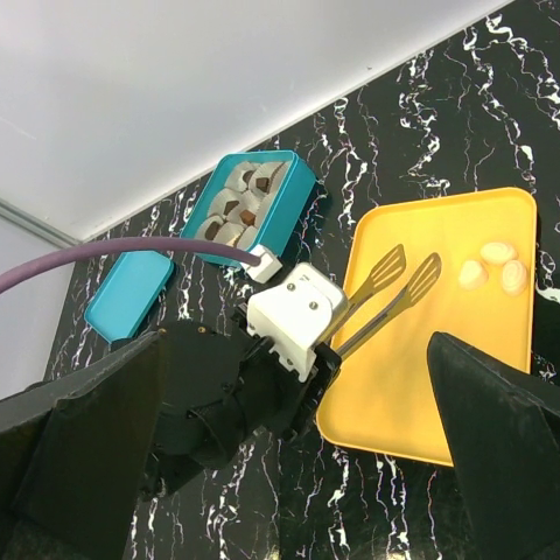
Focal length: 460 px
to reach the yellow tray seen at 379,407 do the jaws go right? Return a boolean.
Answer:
true
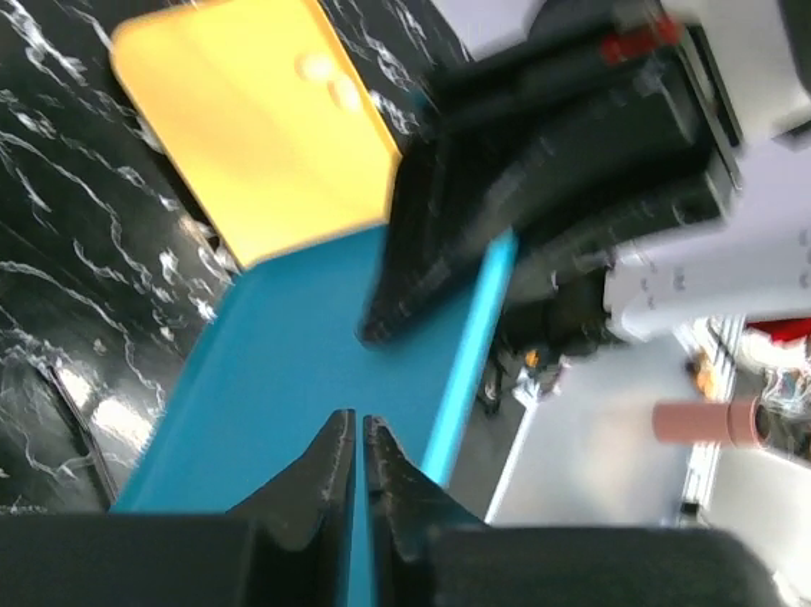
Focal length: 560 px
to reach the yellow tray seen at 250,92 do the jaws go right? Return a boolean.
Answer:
false
